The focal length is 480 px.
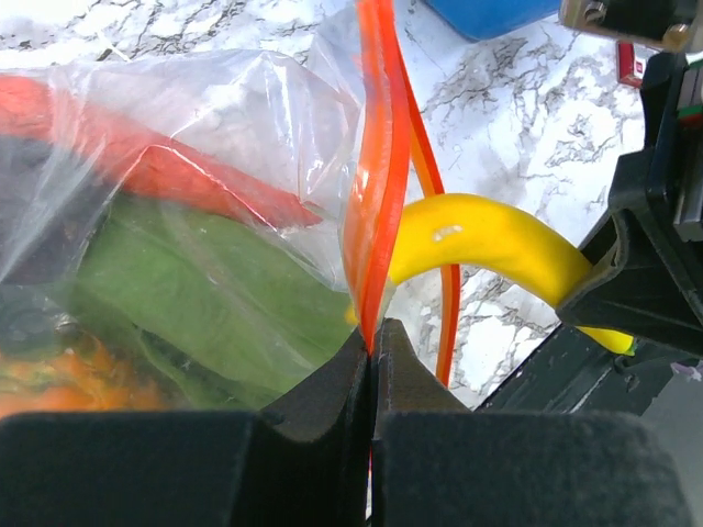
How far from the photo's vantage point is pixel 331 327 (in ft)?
0.81

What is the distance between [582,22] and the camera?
120 mm

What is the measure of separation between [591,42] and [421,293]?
0.28 m

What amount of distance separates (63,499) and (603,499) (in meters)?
0.03

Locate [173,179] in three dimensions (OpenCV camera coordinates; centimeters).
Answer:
(-9.3, -4.4, 26.0)

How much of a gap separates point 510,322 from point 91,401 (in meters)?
0.27

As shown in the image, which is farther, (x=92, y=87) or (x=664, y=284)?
(x=92, y=87)

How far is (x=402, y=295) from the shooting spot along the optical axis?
31.5 centimetres

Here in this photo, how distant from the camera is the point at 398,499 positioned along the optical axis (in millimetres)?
30

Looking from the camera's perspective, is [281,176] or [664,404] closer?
[281,176]

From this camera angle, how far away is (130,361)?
0.23m

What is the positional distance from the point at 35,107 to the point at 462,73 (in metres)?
0.26

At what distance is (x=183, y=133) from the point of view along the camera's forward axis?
274 millimetres

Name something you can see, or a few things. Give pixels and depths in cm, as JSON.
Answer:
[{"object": "green leaf", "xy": [205, 286], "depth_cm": 24.3}]

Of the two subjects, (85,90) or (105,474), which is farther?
(85,90)

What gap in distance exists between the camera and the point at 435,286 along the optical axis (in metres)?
0.33

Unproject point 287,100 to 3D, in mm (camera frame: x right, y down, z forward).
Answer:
(-38, -100, 297)

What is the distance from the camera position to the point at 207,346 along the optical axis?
9.36 inches
